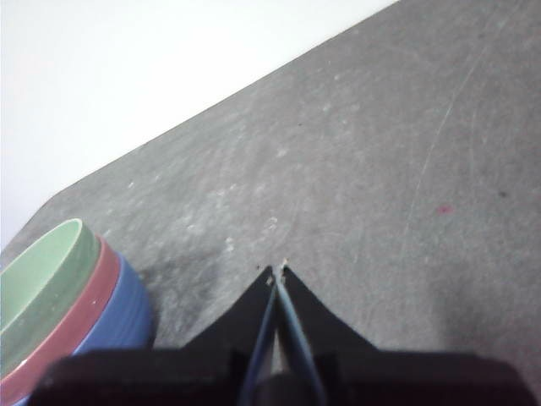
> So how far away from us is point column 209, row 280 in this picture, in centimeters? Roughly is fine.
It's about 36 centimeters away.
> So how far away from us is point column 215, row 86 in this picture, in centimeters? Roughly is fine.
It's about 80 centimeters away.
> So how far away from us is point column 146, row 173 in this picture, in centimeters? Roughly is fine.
It's about 71 centimeters away.
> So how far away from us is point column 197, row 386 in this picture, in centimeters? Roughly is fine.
It's about 5 centimeters away.
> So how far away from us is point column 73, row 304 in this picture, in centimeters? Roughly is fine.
It's about 26 centimeters away.
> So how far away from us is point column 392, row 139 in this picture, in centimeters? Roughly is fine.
It's about 37 centimeters away.
